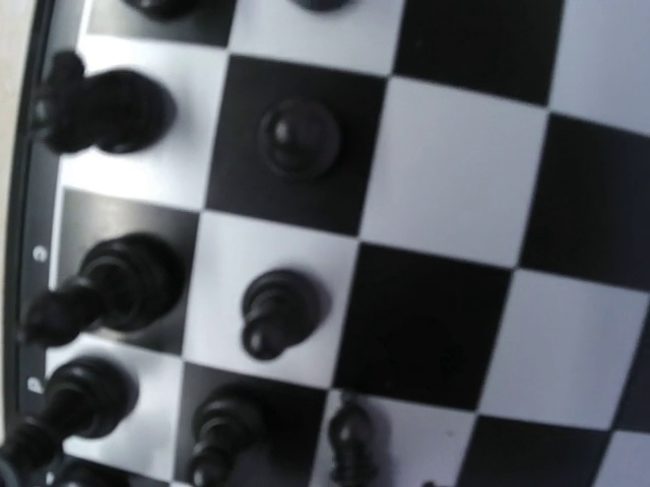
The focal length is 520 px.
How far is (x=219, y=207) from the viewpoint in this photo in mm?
101

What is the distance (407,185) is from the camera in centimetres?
9.8

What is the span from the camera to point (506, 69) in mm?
93

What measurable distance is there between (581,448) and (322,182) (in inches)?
3.22

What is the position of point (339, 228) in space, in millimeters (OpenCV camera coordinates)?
(4, -3, 100)

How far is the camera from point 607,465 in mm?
104

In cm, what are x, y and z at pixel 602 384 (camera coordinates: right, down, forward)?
(6.1, 3.0, 10.1)

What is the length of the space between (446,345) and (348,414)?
0.079ft

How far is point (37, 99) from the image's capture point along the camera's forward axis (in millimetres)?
70

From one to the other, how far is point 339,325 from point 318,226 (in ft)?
0.066

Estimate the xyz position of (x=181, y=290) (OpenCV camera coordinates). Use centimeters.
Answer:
(-2.8, 1.0, 10.3)

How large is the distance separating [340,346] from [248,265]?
0.081 ft

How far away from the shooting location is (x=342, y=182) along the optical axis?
99mm

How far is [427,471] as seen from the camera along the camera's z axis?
4.20 inches

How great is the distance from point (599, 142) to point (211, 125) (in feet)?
0.251

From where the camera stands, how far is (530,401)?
10.3cm

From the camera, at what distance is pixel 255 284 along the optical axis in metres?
0.098
